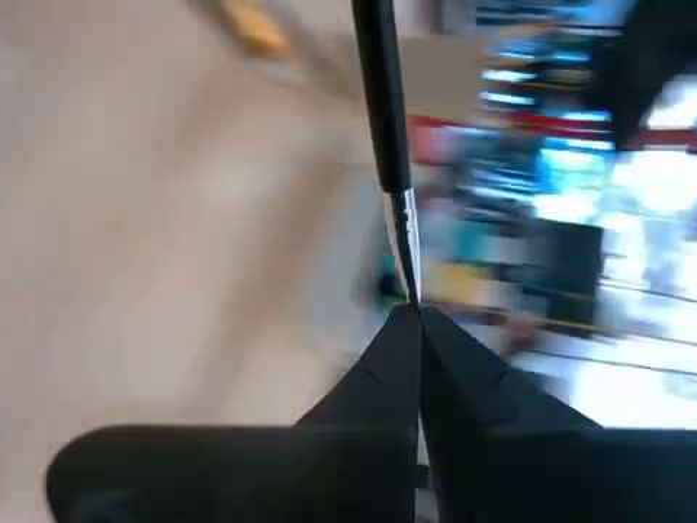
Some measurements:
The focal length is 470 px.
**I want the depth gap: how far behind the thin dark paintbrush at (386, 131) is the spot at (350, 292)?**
32.1 cm

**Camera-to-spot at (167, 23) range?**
23.4 cm

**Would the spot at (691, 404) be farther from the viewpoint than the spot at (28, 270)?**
Yep

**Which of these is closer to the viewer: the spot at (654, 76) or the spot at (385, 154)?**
The spot at (385, 154)

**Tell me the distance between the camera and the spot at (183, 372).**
29.3 cm

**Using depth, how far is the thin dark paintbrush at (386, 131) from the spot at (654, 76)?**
28.3 cm

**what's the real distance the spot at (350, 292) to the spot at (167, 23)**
24.3 cm

